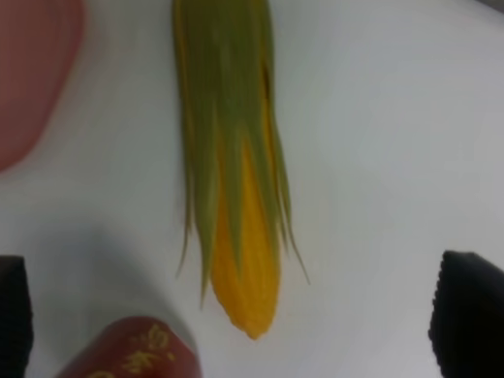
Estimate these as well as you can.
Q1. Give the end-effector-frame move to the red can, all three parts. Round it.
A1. Left: 2 inches / down: 5 inches / forward: 5 inches.

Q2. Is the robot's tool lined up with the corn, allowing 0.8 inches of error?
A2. No.

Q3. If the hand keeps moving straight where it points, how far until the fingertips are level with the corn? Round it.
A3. 6 inches.

